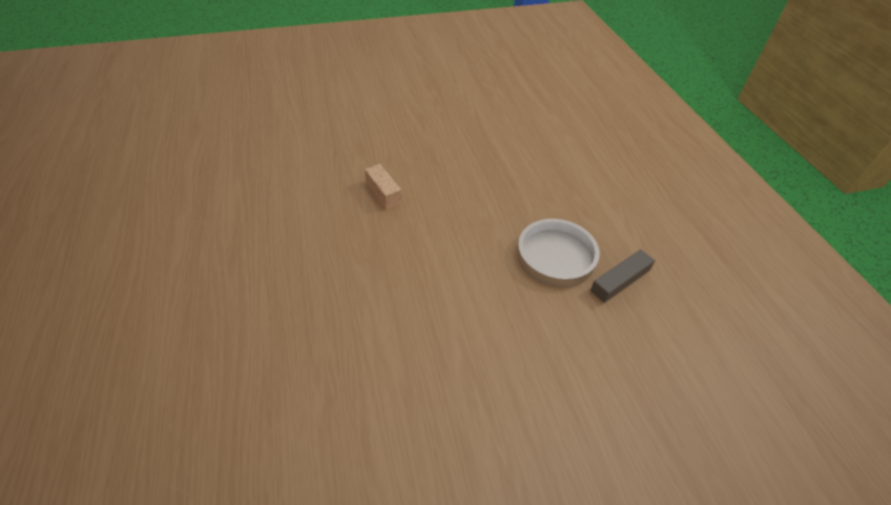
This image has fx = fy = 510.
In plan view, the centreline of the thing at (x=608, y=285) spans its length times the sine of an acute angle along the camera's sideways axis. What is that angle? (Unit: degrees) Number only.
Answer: 51
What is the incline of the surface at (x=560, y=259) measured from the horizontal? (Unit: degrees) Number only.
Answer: 0
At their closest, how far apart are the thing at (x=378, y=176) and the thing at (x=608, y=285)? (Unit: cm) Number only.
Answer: 25
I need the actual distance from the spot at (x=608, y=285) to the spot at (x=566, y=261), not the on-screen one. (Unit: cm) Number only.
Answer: 6
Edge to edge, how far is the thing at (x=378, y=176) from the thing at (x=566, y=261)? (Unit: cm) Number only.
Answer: 15
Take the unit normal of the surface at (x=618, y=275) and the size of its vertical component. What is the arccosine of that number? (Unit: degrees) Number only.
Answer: 0
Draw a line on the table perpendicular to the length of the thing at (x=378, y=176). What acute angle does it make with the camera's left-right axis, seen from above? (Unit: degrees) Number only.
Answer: 34
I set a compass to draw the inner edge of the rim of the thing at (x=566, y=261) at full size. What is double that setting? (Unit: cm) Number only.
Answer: 8
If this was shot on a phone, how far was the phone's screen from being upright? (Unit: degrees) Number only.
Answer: 49
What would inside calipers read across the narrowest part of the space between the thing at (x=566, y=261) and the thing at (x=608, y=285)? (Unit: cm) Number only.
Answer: 1
